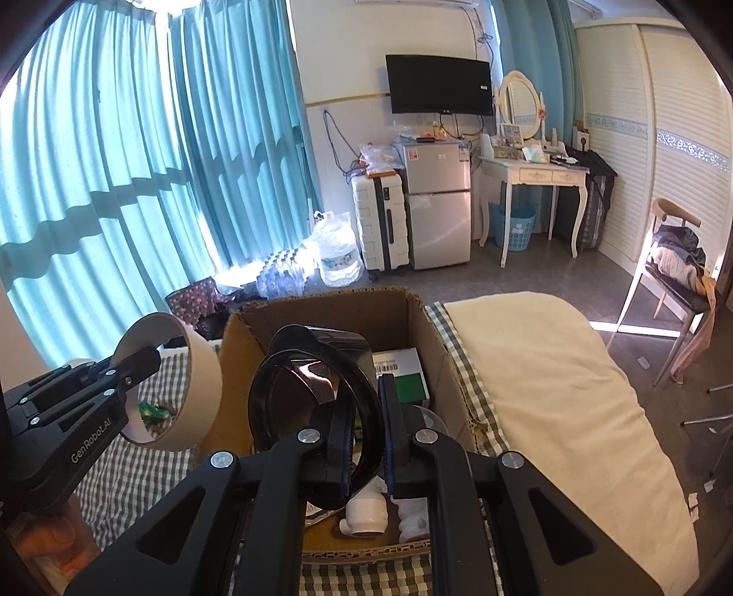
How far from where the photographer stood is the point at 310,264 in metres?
1.942

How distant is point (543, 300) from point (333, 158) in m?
1.647

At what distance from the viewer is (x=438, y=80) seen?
1.322m

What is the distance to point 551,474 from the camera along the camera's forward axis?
9.38 inches

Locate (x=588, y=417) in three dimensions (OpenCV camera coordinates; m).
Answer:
(0.310, 0.152, 0.280)

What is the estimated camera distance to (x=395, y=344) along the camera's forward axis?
37.7 cm

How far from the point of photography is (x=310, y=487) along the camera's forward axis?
63 millimetres

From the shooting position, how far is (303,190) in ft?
6.059

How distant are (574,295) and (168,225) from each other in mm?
2554

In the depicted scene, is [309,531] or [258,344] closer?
[309,531]

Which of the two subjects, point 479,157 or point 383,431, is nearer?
point 383,431

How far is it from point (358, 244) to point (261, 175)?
87.3 centimetres

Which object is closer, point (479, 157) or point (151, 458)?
point (151, 458)

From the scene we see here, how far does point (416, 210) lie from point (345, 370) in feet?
5.233

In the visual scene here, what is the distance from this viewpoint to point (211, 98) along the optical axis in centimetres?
134.4

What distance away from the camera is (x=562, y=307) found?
0.461m

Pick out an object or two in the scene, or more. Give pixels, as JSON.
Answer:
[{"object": "black ring", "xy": [316, 412]}]

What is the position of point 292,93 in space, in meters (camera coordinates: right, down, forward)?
(-0.482, -1.398, 1.416)
